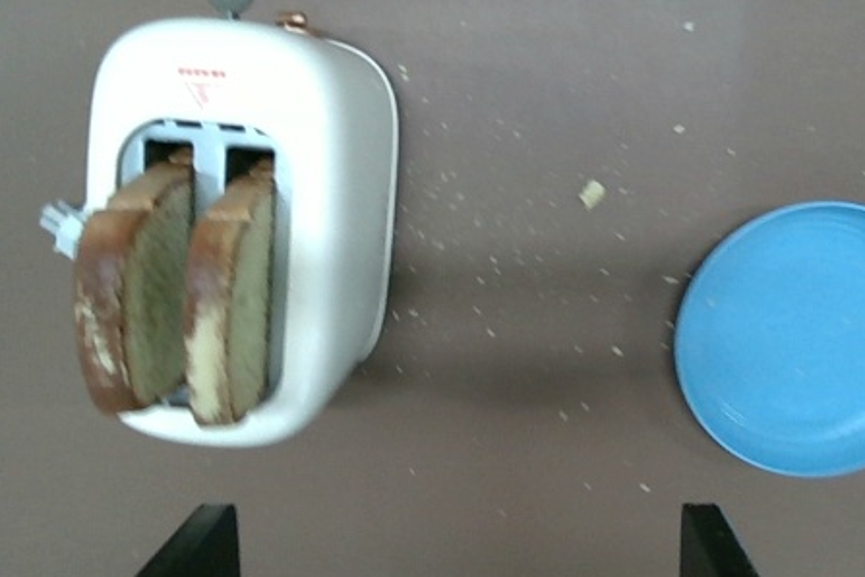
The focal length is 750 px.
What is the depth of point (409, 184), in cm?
53.1
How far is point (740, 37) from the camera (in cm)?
51.0
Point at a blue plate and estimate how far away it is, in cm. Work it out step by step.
Position in the image: (819, 330)
Opposite edges: (819, 202), (819, 475)
Size in the image = 475 - 202 = 273 px
Physical size ~ 19.7 cm
Distance from the camera = focal length * physical size / size in the image = 750 * 19.7 / 273 = 54.1 cm
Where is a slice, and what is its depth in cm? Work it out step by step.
Position in the image: (229, 248)
Opposite edges: (223, 423), (233, 180)
Size in the image = sqrt((233 - 223)**2 + (423 - 180)**2) = 243 px
Physical size ~ 11.1 cm
Distance from the camera = focal length * physical size / size in the image = 750 * 11.1 / 243 = 34.3 cm
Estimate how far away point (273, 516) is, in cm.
57.5
